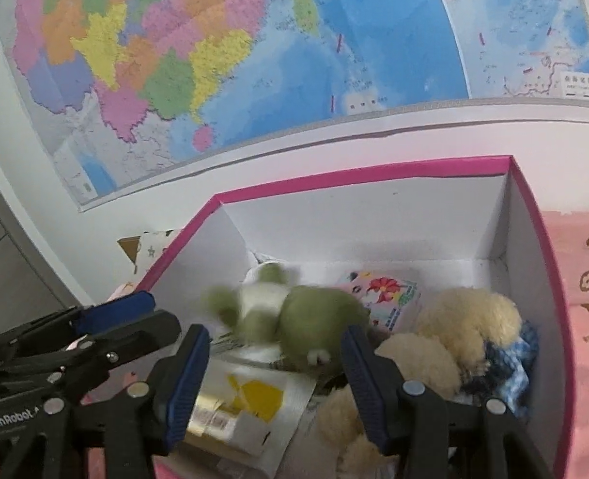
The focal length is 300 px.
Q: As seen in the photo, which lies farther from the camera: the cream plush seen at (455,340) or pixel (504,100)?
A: pixel (504,100)
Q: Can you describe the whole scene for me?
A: An open white box with a pink rim holds a blurry green plush toy, fluffy cream plush and some packets, one of them with a floral print. Black gripper fingers come in from the bottom of the view. Behind the box, a large map with brightly colored regions and blue areas hangs on a pale wall.
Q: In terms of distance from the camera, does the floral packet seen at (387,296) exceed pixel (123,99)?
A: No.
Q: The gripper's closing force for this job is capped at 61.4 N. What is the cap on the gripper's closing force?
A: The closing force is capped at 61.4 N.
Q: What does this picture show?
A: A black robotic gripper reaches toward an open white box with pink edges that holds plush toys and packets, with a colorful map on the wall behind it.
